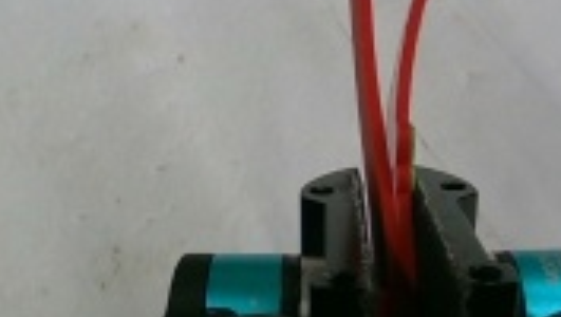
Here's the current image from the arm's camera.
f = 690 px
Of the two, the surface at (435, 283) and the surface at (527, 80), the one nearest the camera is the surface at (435, 283).
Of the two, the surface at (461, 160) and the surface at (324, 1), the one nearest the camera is the surface at (461, 160).
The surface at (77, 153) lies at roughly 20 cm from the camera.
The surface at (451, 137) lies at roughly 19 cm from the camera.
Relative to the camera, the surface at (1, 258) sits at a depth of 19 cm.
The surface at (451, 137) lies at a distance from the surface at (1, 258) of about 13 cm.
